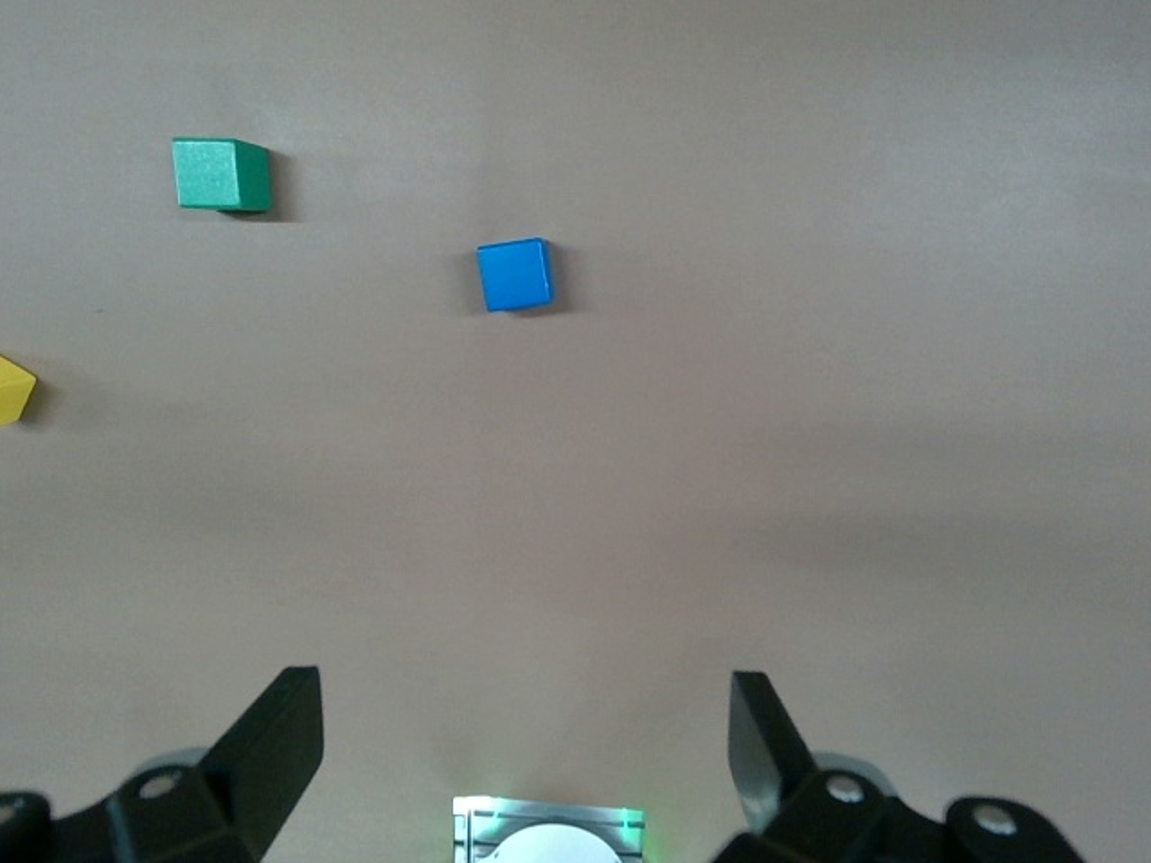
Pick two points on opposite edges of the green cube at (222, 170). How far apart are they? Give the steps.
Physical span ≈ 5.0 cm
Edge pixels: (222, 139), (222, 209)
Apparent span = 209 - 139 = 70 px
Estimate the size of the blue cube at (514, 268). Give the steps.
Physical span ≈ 5.1 cm
Edge pixels: (510, 241), (522, 308)
Apparent span = √((522 - 510)² + (308 - 241)²) = 68 px
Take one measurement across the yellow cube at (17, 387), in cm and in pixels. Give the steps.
Physical span ≈ 4.6 cm
Edge pixels: (17, 367), (17, 419)
Apparent span = 419 - 367 = 52 px
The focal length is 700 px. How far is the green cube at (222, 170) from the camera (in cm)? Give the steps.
Depth = focal length × physical span / apparent span = 700 × 5.0 / 70 = 50.0 cm
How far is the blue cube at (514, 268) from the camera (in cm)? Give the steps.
Depth = focal length × physical span / apparent span = 700 × 5.1 / 68 = 52.5 cm
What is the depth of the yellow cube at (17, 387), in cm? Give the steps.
Depth = focal length × physical span / apparent span = 700 × 4.6 / 52 = 61.9 cm
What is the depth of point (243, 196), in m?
0.52
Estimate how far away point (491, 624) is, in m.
0.66
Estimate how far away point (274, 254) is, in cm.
57.8
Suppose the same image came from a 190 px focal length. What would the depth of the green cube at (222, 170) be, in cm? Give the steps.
Depth = focal length × physical span / apparent span = 190 × 5.0 / 70 = 13.6 cm
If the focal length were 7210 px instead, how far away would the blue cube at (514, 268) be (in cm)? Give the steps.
Depth = focal length × physical span / apparent span = 7210 × 5.1 / 68 = 540.8 cm
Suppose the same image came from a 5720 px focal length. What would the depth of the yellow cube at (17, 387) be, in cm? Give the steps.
Depth = focal length × physical span / apparent span = 5720 × 4.6 / 52 = 506.0 cm
